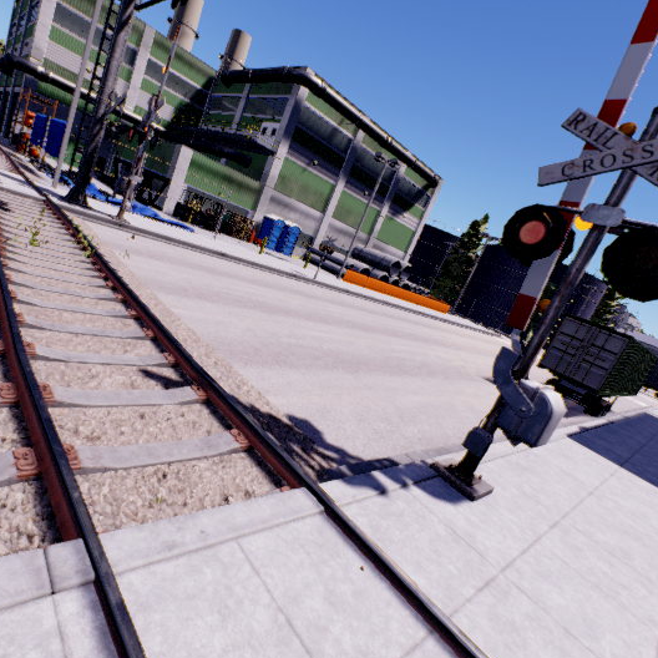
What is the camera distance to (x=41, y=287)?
21.5ft

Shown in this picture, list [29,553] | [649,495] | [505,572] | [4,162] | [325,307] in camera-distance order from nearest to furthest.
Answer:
[29,553]
[505,572]
[649,495]
[325,307]
[4,162]

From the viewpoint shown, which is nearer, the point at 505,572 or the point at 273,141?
the point at 505,572

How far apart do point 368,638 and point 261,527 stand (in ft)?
3.57

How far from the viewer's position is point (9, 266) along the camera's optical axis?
6677mm

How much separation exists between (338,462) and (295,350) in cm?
446

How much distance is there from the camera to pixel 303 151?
118ft

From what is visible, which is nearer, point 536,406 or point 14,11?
point 536,406

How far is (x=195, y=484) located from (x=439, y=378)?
35.1 feet

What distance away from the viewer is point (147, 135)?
15.1 m

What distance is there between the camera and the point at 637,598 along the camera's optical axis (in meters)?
4.82

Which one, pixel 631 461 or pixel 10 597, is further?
pixel 631 461

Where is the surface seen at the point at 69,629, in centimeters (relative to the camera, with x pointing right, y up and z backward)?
(-138, -160, -203)

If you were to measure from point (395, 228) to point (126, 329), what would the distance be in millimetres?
46125

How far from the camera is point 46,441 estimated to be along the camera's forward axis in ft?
10.3

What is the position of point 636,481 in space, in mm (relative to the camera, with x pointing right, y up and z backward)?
(7084, -3532, -9802)

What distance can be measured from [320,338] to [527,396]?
7.26 meters

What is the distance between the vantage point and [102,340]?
566cm

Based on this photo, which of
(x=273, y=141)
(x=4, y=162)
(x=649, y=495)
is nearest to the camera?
(x=649, y=495)

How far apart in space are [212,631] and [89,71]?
4706 centimetres

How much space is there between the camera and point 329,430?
6233 mm

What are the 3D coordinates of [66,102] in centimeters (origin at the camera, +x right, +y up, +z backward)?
(-2446, 2110, -3536)

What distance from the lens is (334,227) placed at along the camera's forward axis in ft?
140
